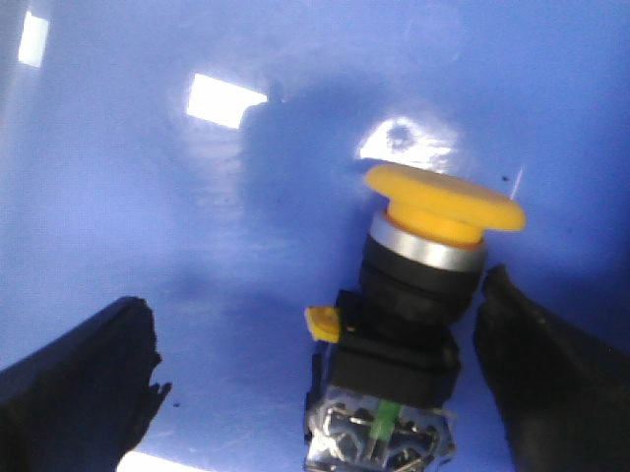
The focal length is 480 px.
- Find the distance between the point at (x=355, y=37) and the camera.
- 13.0 cm.
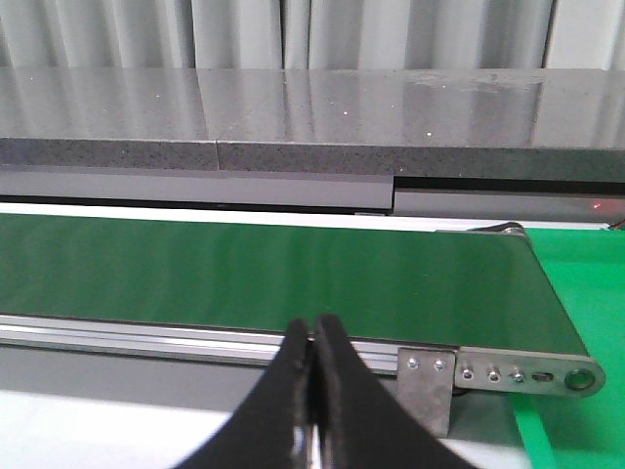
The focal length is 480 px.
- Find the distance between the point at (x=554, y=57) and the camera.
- 109.2 cm.
